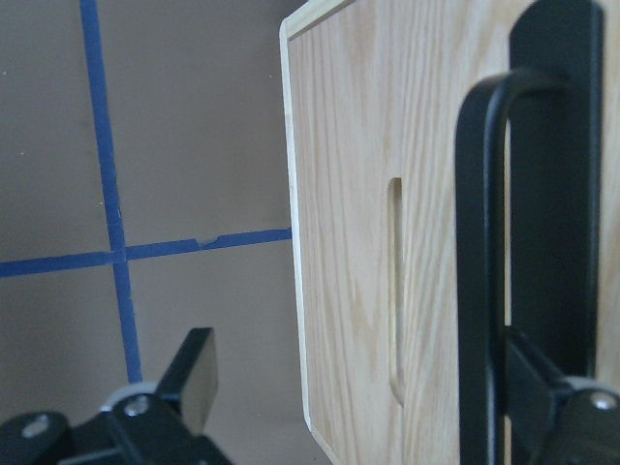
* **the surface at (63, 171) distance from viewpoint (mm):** 296
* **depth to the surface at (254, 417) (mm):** 382
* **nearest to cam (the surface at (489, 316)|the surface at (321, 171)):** surface at (489, 316)
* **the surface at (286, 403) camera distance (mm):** 392
